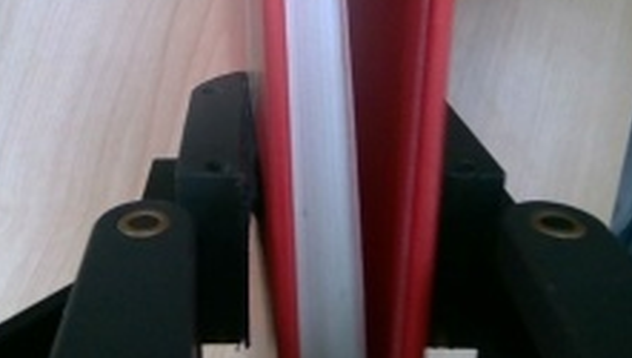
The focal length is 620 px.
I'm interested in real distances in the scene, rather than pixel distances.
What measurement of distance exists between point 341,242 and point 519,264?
0.067ft

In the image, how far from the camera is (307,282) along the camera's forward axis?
0.223ft

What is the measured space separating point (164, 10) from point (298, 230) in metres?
0.26

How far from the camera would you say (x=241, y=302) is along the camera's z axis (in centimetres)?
8.2

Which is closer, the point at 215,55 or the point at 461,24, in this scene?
the point at 215,55

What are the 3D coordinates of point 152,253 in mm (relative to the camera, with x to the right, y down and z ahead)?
(-18, 8, 69)

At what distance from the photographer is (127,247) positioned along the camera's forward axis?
6.9 cm

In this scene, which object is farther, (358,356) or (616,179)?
(616,179)

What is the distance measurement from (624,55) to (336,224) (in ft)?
1.14

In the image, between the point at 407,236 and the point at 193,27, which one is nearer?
the point at 407,236

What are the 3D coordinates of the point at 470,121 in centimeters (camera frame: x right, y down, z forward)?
(8.0, -3.1, 33.6)

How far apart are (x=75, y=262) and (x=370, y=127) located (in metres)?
0.24

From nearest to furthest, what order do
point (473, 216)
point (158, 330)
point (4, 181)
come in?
1. point (158, 330)
2. point (473, 216)
3. point (4, 181)

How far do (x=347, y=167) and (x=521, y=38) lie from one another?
306 mm

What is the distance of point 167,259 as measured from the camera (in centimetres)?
6.8

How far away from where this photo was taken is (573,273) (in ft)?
0.23

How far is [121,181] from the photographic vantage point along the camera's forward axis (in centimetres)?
29.0

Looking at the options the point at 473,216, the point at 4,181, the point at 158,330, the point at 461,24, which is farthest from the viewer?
the point at 461,24

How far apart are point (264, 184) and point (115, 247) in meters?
0.02

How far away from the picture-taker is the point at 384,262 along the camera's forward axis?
7.5 cm

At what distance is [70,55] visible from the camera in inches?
11.19

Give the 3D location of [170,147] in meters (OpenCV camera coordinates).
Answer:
(-0.071, -0.015, 0.296)

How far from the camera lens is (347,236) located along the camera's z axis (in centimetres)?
6.9
